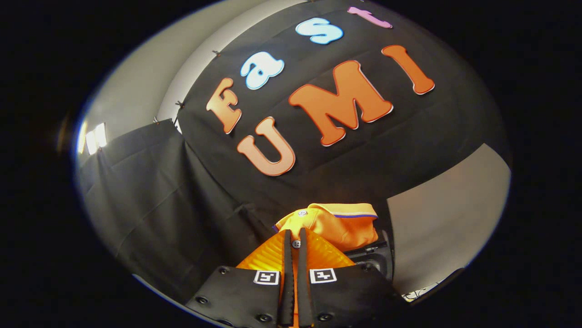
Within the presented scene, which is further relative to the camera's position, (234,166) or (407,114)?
(234,166)

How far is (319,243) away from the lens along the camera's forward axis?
4.15 inches

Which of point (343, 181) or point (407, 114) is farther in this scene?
point (343, 181)

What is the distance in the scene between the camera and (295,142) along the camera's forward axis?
70.2cm

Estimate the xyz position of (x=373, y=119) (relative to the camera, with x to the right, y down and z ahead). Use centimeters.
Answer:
(34.1, -23.7, 54.0)

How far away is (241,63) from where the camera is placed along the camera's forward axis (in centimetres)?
57.9

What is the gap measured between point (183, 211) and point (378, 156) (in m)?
1.107

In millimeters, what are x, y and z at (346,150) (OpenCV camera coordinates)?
(237, -87, 645)

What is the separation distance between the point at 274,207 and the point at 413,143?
93.1 centimetres

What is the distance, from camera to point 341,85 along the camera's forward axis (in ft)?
1.686

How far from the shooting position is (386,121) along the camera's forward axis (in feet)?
1.723

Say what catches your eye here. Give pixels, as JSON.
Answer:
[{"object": "orange shirt", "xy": [338, 225]}]

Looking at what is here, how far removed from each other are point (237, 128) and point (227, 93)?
0.264 metres

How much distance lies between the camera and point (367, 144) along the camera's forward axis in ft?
1.971

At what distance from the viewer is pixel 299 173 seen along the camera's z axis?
77.7 cm

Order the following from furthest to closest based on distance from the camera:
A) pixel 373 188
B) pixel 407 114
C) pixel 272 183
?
pixel 272 183 → pixel 373 188 → pixel 407 114

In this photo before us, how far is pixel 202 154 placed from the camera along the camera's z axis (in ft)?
2.925

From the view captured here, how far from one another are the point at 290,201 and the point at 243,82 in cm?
85.3
